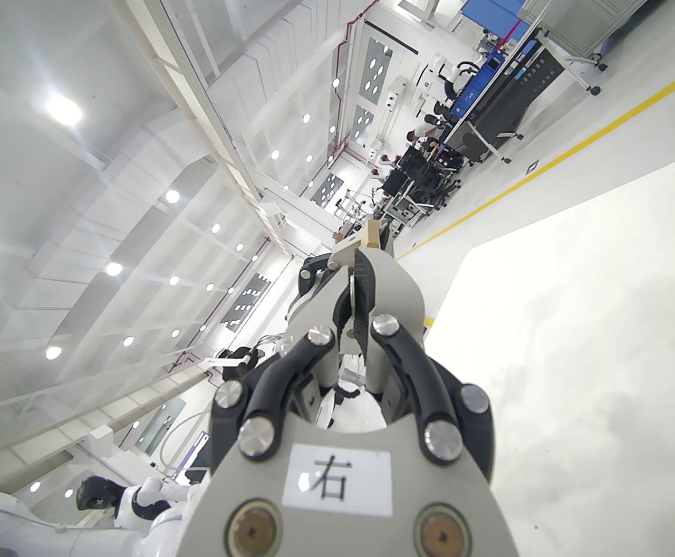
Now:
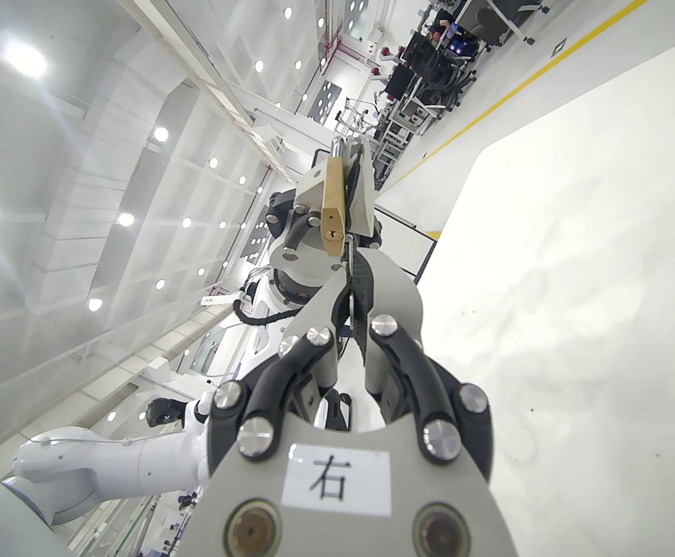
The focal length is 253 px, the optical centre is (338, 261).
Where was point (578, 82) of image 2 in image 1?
[551, 196]
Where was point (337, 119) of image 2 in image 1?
[337, 205]
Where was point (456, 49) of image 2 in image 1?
[444, 162]
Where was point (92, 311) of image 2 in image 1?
[48, 360]
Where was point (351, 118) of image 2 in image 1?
[349, 206]
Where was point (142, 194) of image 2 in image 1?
[140, 247]
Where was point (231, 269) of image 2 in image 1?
[208, 334]
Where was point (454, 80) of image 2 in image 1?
[441, 186]
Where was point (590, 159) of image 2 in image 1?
[571, 269]
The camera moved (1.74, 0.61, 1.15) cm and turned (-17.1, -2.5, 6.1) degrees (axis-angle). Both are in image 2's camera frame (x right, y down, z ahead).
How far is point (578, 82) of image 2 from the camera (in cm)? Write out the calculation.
Same point in image 1: (551, 196)
Lens distortion: too large to triangulate
Depth ≈ 135.0 cm
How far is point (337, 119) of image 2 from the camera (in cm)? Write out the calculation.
Same point in image 1: (337, 205)
Lens distortion: small
Without the rotation = (337, 205) rotated by (17.1, 2.5, -6.1) degrees = (338, 117)
Shift in y = 117 − 119 = -2 px, too small to triangulate
Depth ≈ 598.3 cm
